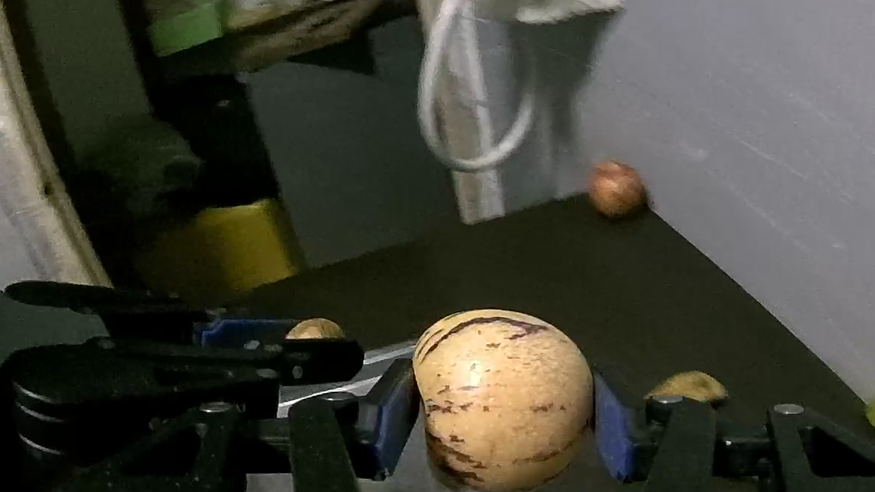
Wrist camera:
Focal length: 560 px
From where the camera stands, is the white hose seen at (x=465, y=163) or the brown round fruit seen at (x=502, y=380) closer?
I'd say the brown round fruit.
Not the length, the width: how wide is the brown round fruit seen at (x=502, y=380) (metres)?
Looks like 0.040 metres.
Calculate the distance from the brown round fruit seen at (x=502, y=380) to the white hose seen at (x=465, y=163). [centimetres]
My estimate is 69.3 centimetres.
